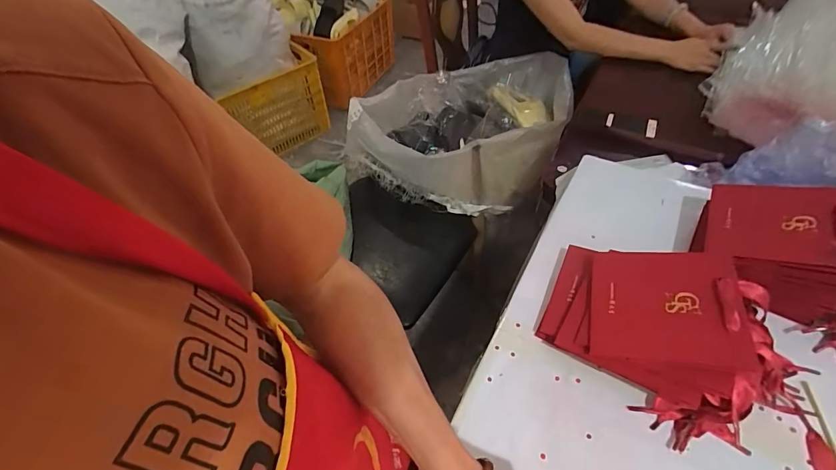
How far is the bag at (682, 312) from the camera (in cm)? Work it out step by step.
Edges: (589, 341), (752, 341)
Physical span ≈ 17.2 cm
Apparent span = 752 - 589 = 163 px
Focal length ≈ 410 px
Distance from the camera = focal length × physical span / apparent span = 410 × 17.2 / 163 = 43.3 cm
